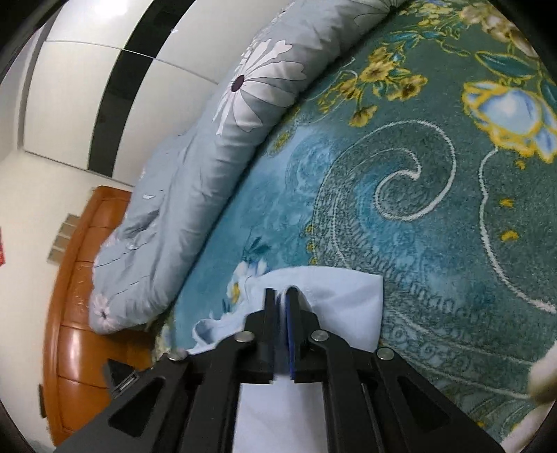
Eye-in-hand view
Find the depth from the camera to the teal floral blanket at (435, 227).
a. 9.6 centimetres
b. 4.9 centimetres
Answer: a.
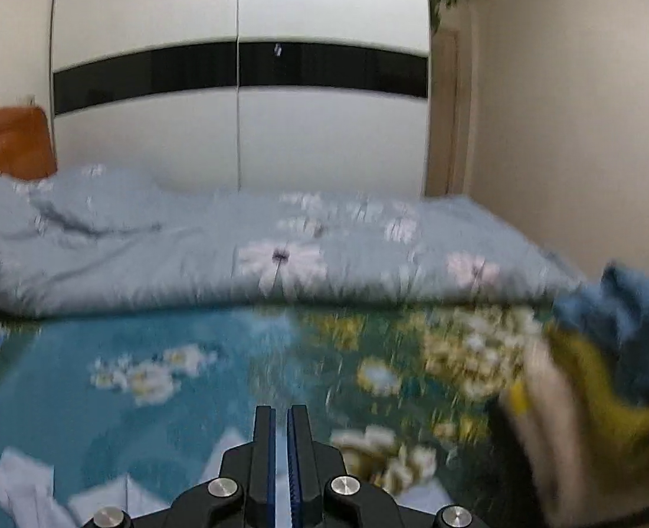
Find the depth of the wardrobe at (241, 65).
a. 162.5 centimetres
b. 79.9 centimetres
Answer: a.
